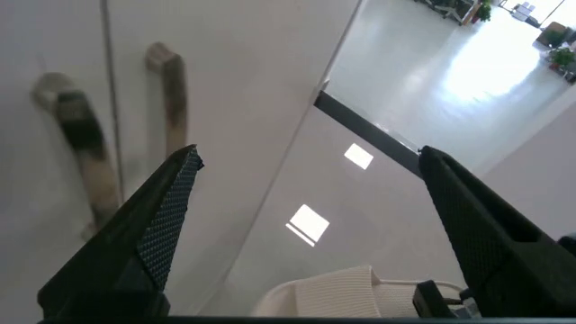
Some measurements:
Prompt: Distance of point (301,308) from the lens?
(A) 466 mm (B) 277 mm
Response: B

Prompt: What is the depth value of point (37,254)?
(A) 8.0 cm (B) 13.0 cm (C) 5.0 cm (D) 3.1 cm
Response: B

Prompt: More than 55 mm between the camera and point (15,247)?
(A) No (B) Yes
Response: B

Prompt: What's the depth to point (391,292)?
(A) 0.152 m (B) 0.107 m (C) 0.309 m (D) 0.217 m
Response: C

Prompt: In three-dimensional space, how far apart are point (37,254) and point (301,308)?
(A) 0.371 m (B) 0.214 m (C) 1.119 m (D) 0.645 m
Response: B

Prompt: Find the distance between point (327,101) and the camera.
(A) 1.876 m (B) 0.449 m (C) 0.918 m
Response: A

